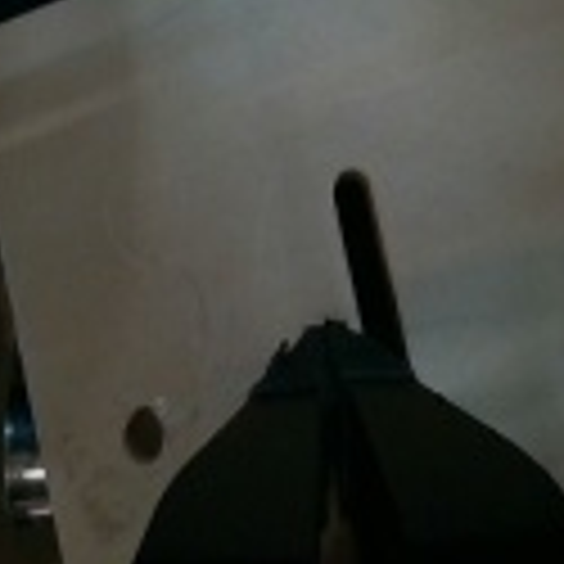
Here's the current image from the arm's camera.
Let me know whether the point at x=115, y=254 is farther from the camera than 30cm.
no
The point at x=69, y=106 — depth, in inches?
6.3
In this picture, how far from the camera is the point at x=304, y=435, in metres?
0.099
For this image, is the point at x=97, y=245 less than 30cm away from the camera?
yes
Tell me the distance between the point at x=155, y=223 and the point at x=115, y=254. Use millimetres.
10
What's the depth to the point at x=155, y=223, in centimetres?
15.7
